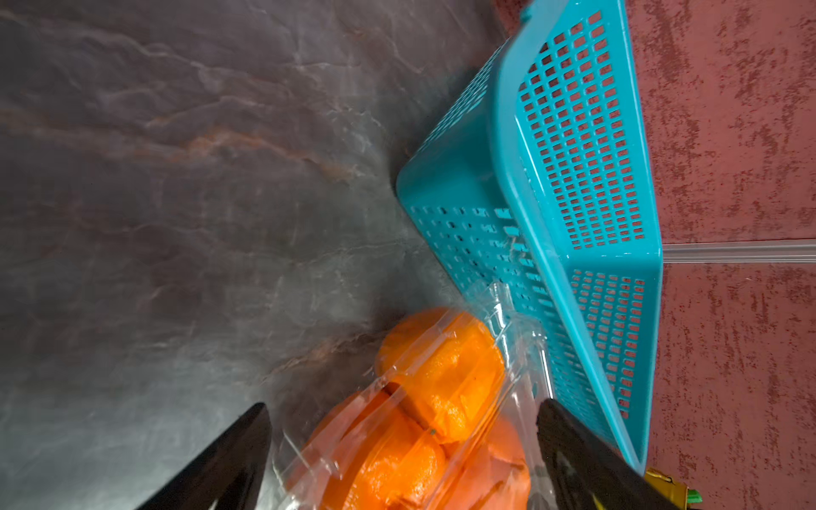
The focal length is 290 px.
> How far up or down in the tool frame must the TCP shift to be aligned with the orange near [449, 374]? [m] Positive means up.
-0.033
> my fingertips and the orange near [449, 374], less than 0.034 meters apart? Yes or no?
no
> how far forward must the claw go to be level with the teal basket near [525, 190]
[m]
0.042
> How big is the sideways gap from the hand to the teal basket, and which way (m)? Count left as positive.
-0.045
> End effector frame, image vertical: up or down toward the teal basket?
up
